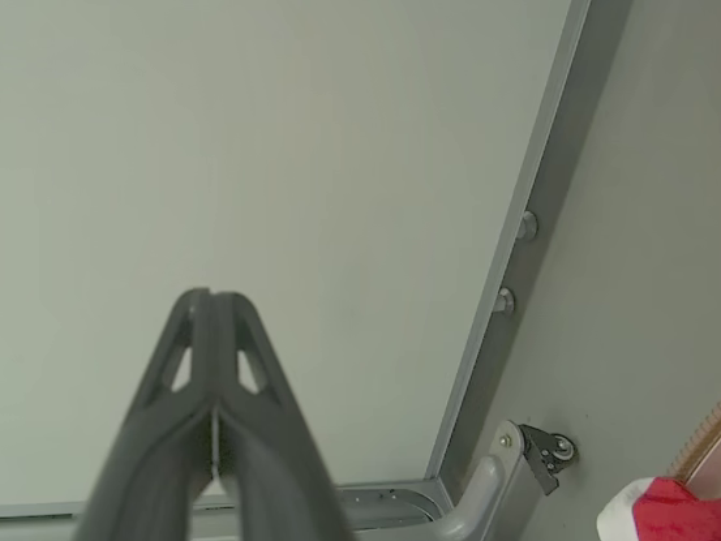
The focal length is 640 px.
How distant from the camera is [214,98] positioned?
1.993ft

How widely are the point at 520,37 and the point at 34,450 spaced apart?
732 millimetres

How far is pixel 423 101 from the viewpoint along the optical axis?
0.676 meters

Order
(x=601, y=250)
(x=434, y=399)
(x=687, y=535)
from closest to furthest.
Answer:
1. (x=687, y=535)
2. (x=601, y=250)
3. (x=434, y=399)

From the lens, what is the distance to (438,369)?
88.4 centimetres

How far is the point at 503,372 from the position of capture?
95.0cm

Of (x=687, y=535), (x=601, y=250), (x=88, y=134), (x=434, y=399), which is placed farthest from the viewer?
(x=434, y=399)

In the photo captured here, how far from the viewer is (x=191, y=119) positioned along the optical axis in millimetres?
611

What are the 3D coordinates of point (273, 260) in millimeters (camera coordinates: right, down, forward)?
(-97, -11, 725)

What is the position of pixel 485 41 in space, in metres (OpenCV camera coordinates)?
(0.118, -0.223, 0.662)

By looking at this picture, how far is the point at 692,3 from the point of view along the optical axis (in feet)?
2.097

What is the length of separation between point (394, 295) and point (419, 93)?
0.245m

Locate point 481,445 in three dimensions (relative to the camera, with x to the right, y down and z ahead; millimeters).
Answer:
(168, 252, 999)

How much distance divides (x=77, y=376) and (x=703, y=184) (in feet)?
2.177

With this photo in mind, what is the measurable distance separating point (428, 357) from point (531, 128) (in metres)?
0.309

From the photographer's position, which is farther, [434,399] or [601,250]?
[434,399]

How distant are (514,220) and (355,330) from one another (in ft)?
0.723

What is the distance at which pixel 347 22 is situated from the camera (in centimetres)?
61.0

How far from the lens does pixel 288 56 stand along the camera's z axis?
610mm

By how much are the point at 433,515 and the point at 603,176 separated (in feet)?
1.651

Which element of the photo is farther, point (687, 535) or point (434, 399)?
point (434, 399)

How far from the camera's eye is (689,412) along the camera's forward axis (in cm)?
66.1
